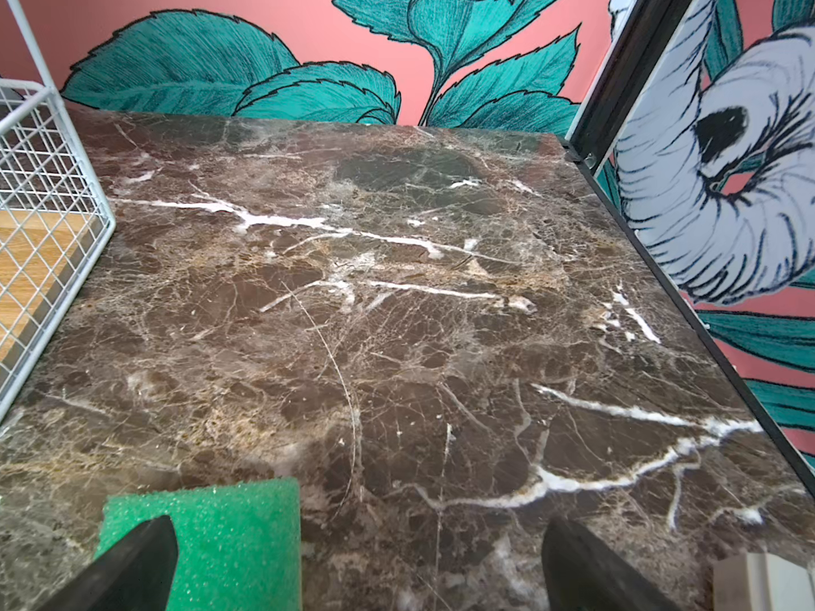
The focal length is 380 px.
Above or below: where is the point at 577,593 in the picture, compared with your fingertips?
below
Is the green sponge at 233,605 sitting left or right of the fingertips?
left
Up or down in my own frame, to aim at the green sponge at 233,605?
down
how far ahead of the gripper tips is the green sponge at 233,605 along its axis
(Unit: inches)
0.4 inches
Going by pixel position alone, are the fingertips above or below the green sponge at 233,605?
above
